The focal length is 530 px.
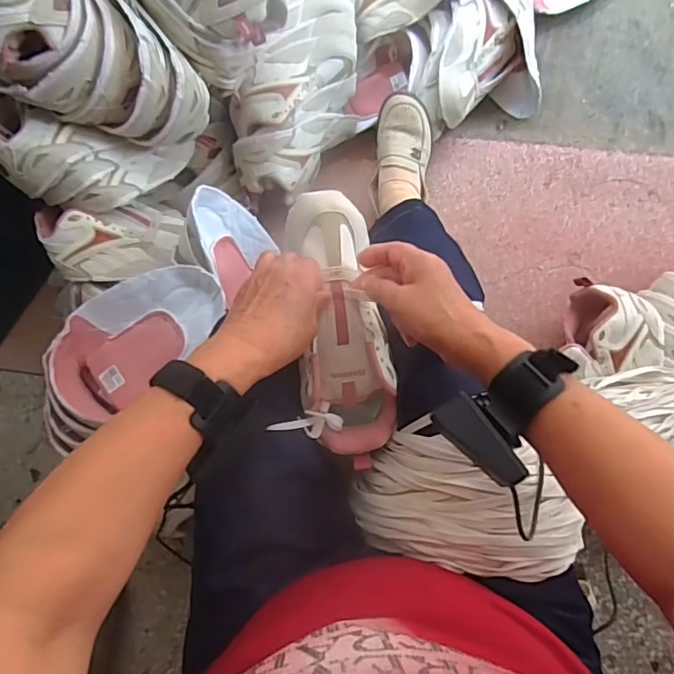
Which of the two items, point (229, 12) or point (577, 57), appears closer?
point (229, 12)

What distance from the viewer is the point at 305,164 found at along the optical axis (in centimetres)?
84.6

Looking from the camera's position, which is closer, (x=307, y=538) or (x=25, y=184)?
(x=307, y=538)

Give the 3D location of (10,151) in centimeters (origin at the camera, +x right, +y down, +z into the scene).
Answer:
(-39.3, -22.3, 63.5)

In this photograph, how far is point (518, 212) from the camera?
3.032ft

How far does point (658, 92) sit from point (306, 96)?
677 millimetres

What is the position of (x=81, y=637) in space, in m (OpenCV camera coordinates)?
(-0.136, 0.160, 0.281)

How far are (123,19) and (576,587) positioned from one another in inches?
29.80

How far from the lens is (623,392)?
27.55 inches

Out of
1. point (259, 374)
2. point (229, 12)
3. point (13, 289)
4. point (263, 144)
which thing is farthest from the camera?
point (13, 289)

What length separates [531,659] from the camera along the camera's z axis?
370mm

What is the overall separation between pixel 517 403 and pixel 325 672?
0.20m

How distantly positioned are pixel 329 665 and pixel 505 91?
1.00 metres

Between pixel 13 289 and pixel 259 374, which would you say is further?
pixel 13 289

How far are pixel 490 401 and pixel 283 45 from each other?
0.69 m

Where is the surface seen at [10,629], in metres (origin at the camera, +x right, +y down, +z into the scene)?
(-0.154, 0.138, 0.248)

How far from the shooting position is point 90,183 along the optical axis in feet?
2.21

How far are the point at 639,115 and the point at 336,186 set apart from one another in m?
0.58

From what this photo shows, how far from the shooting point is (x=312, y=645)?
28.0 centimetres

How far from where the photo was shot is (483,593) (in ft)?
1.35

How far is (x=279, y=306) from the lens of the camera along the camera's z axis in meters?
0.39

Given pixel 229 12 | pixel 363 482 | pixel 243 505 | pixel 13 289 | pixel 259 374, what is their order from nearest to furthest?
pixel 259 374 < pixel 243 505 < pixel 363 482 < pixel 229 12 < pixel 13 289

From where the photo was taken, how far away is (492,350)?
0.35 m
